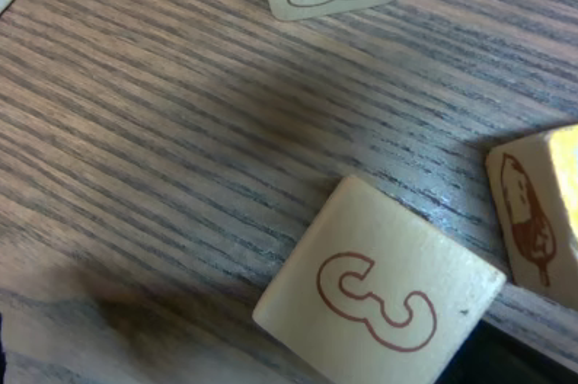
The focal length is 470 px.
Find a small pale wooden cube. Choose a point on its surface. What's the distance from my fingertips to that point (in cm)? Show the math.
Where the fingertips would meet: at (227, 331), depth ≈ 9.5 cm
Small pale wooden cube: at (380, 293), depth ≈ 7.6 cm
Ahead = object depth − fingertip depth = 7.6 − 9.5 = -1.9 cm
Right of the fingertips ≈ 2.5 cm
Down from the fingertips ≈ -1.3 cm
Distance = √(ahead² + right² + down²) = √((-1.9)² + 2.5² + (-1.3)²) = 3.4 cm
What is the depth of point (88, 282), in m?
0.117
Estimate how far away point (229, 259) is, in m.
0.111
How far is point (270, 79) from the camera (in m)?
0.114
